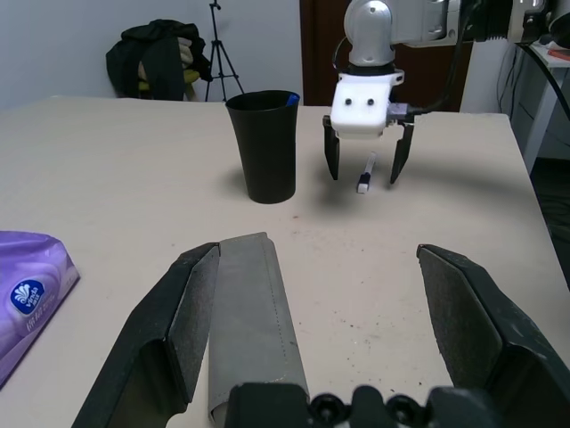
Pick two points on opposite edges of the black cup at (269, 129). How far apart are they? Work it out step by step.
Real size ≈ 13.0 cm
Opposite edges: (259, 91), (287, 199)
Size in pixels = sqrt((287 - 259)^2 + (199 - 91)^2) = 112 px
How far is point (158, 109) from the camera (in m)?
0.82
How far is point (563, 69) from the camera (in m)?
1.18
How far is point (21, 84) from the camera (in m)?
1.33
